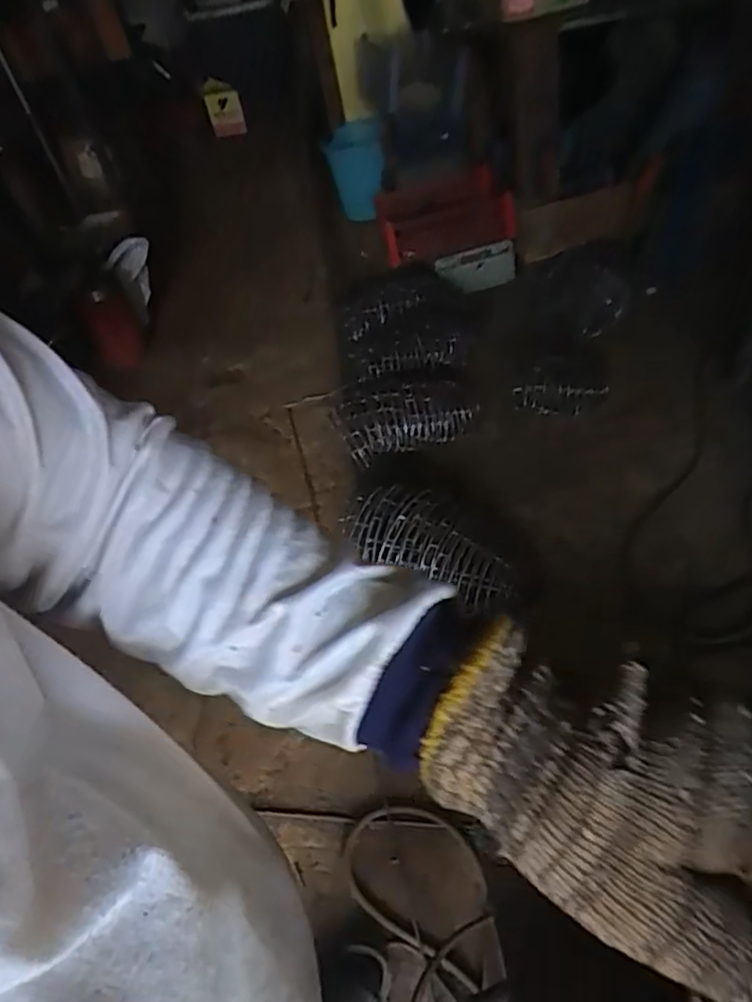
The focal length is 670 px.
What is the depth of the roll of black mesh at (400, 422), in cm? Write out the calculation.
Edges: (342, 431), (473, 395)
Real size: about 39.3 cm
Apparent size = sqrt((473 - 342)^2 + (431 - 395)^2) = 136 px
Depth = focal length * real size / apparent size = 670 * 39.3 / 136 = 193.6 cm
